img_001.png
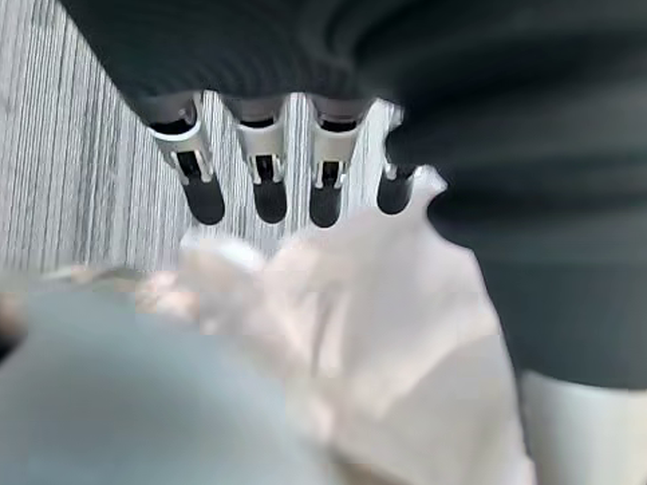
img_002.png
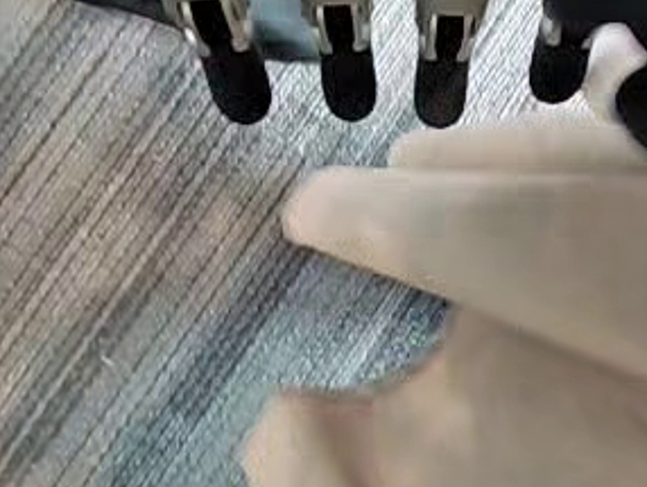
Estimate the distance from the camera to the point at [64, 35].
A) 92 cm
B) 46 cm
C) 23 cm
B
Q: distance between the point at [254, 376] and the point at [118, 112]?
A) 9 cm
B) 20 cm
B
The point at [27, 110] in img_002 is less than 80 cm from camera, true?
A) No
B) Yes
B
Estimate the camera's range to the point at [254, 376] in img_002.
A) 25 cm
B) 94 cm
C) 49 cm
C
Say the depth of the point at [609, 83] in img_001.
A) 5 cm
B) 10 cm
A
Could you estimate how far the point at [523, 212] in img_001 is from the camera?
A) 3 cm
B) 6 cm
B
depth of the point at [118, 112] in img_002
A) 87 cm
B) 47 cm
B
